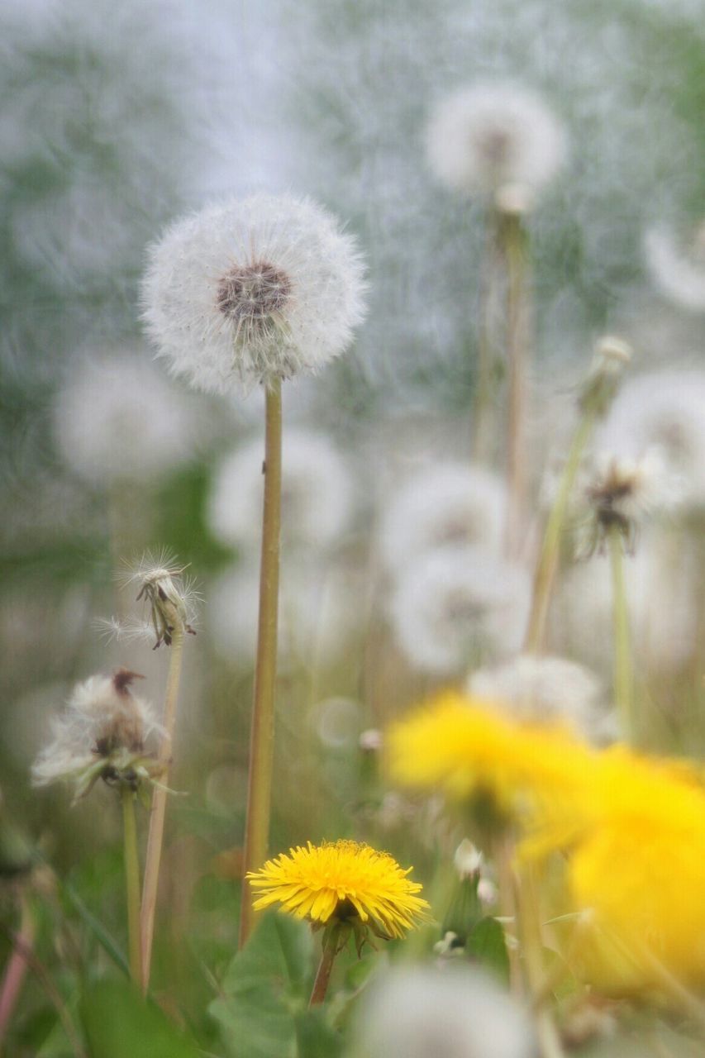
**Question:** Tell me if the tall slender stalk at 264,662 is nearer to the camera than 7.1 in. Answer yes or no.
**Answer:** no

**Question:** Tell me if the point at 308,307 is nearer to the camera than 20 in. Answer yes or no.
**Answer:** yes

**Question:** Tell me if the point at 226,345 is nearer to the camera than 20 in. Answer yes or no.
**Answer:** yes

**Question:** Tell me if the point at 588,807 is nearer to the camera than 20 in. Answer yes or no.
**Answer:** yes

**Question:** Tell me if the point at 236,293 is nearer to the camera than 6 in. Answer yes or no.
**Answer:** no

